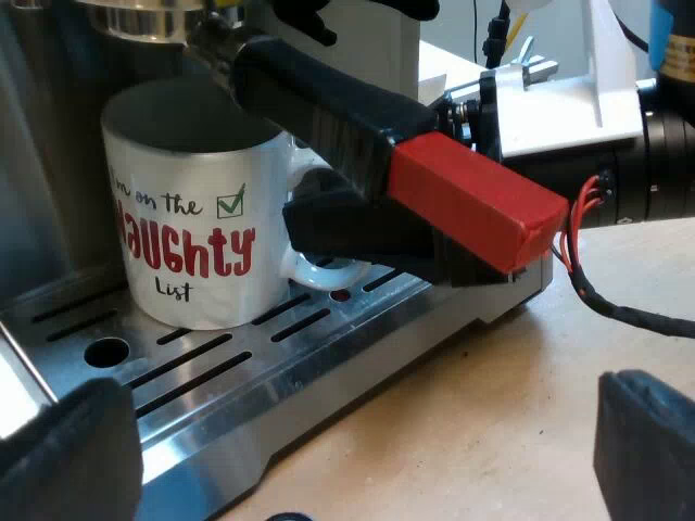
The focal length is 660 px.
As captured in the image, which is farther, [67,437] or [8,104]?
[8,104]

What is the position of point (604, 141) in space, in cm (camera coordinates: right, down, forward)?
(8.8, -4.8, 23.6)

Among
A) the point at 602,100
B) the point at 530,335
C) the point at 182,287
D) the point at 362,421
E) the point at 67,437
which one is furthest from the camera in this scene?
the point at 530,335

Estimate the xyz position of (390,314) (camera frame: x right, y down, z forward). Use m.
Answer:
(0.018, 0.019, 0.340)

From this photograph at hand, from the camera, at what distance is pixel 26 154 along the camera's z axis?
28.7 cm

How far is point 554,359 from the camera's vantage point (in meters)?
0.401

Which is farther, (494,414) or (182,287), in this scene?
(494,414)

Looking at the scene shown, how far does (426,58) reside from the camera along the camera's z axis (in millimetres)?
791

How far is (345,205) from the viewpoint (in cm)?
26.6

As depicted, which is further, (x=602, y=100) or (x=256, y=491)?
(x=256, y=491)

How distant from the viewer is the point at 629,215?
250mm

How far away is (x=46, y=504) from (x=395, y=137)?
12.5 centimetres

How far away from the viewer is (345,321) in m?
0.329

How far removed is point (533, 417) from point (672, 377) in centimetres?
9.9

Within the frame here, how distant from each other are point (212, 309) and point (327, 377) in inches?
2.46

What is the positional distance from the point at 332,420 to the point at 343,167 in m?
0.192

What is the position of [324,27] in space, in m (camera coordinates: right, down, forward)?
(-0.014, -0.109, 0.289)

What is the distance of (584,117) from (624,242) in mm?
301

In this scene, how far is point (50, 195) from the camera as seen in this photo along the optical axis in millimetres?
305

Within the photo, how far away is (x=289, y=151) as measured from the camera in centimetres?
28.5

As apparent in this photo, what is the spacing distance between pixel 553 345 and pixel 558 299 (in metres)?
0.049

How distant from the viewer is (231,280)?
0.300m

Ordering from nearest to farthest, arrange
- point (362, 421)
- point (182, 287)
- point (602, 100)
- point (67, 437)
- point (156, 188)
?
point (67, 437) < point (602, 100) < point (156, 188) < point (182, 287) < point (362, 421)
